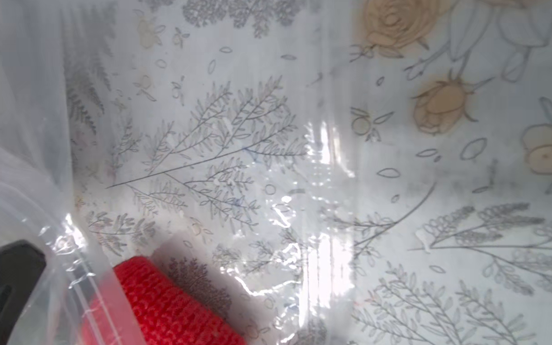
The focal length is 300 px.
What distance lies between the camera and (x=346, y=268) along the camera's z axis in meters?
0.162

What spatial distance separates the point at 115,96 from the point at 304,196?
15.1 centimetres

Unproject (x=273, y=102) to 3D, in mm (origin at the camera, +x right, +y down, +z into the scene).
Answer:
(-2, -33, 163)

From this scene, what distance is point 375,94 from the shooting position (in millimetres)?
145

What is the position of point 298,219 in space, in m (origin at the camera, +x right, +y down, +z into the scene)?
(0.011, 0.024, 0.168)

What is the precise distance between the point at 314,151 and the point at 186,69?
0.294 feet

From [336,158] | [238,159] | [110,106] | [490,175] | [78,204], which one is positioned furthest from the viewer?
[78,204]

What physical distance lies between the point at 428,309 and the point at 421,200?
0.159 ft

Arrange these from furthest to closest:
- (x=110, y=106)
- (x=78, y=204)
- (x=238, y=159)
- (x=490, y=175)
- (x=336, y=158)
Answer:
(x=78, y=204)
(x=110, y=106)
(x=238, y=159)
(x=336, y=158)
(x=490, y=175)

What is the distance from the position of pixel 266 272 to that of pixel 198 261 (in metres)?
0.052

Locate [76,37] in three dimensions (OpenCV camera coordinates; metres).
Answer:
(-0.150, -0.095, 0.214)

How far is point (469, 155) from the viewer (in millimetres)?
136

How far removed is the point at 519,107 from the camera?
12.8 cm

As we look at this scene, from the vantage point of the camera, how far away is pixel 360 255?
158mm

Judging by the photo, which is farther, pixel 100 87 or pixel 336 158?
pixel 100 87

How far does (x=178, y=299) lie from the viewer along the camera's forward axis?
185 millimetres

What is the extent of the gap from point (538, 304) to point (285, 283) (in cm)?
10.7

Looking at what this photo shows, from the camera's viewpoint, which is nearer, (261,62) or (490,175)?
(490,175)

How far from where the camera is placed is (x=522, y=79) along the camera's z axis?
0.126 m

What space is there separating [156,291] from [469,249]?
16.8cm

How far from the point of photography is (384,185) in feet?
0.489

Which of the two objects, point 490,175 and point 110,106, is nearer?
point 490,175

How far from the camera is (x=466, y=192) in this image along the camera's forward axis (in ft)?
0.452
